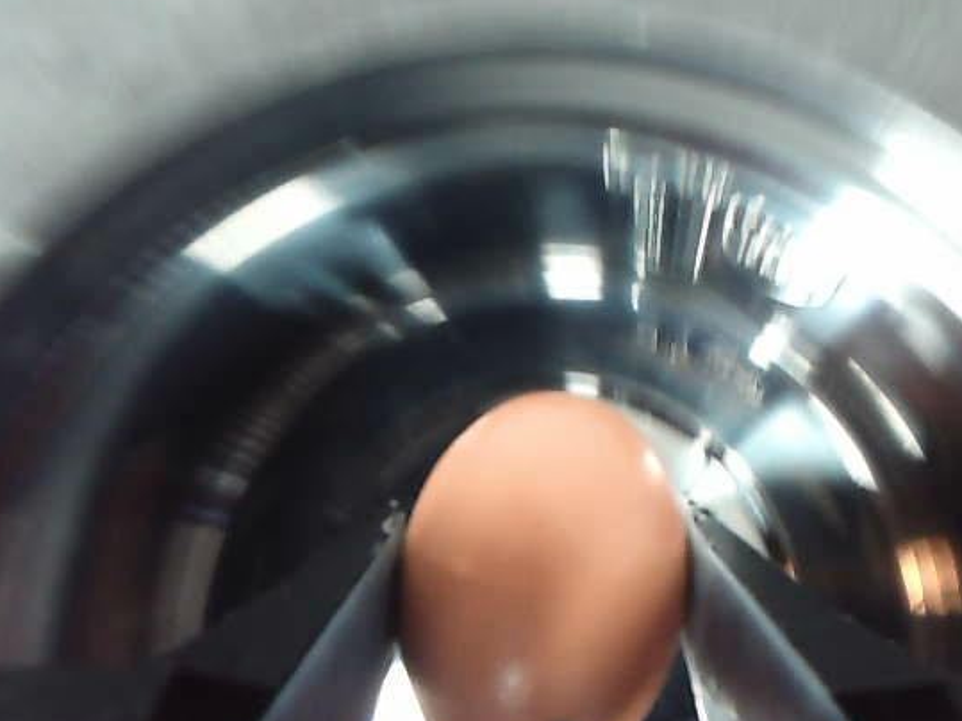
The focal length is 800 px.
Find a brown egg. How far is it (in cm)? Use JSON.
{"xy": [547, 557], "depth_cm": 10.5}
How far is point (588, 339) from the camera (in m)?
0.235
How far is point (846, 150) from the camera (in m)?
0.158
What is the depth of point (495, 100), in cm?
18.1
